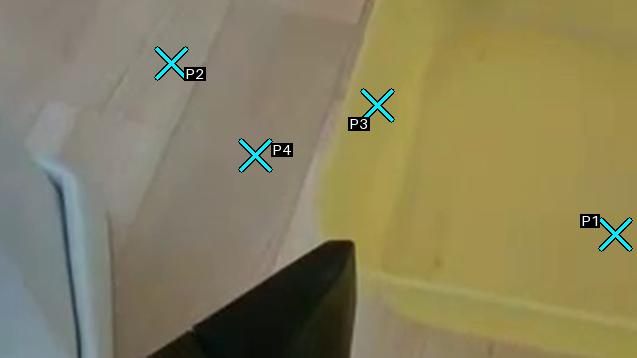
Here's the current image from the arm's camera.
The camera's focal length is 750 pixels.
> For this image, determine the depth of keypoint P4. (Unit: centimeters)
25.2
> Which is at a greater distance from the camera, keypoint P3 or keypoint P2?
keypoint P2
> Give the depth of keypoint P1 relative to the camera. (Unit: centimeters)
22.3
